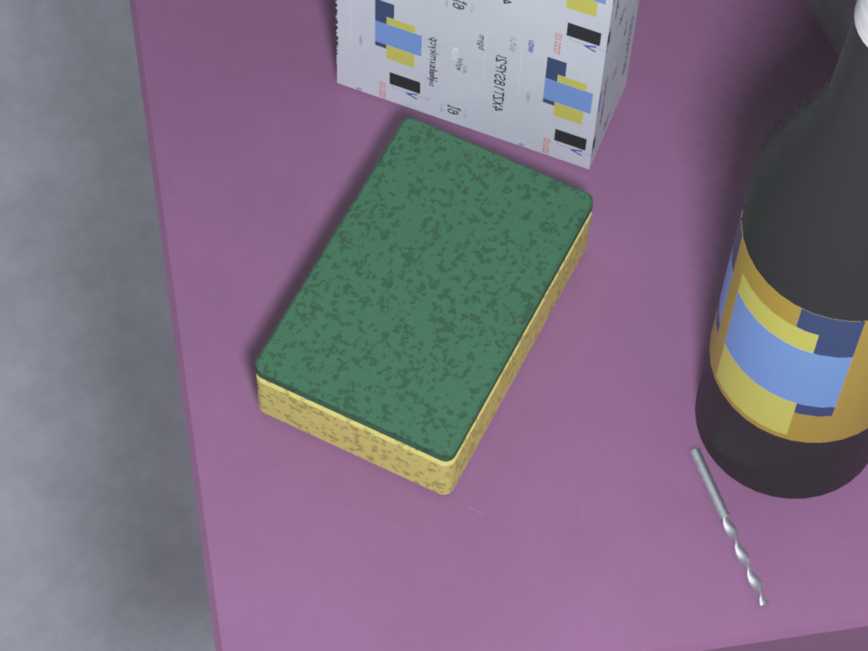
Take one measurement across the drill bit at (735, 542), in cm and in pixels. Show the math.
Real size ≈ 5.6 cm
Edges: (693, 449), (765, 606)
Size in the image = sqrt((765 - 693)^2 + (606 - 449)^2) = 173 px
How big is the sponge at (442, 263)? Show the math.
Real size ≈ 11.0 cm
Edges: (342, 448), (502, 156)
Size in the image = sqrt((502 - 342)^2 + (448 - 156)^2) = 333 px
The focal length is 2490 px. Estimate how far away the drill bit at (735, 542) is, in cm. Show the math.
Distance from the camera = focal length * real size / size in the image = 2490 * 5.6 / 173 = 80.6 cm
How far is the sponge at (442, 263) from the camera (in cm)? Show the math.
Distance from the camera = focal length * real size / size in the image = 2490 * 11.0 / 333 = 82.3 cm
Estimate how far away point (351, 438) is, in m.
0.782
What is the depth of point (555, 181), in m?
0.809
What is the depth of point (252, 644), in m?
0.761
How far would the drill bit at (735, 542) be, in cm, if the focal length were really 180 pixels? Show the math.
Distance from the camera = focal length * real size / size in the image = 180 * 5.6 / 173 = 5.8 cm
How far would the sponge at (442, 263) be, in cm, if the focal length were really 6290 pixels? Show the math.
Distance from the camera = focal length * real size / size in the image = 6290 * 11.0 / 333 = 207.8 cm
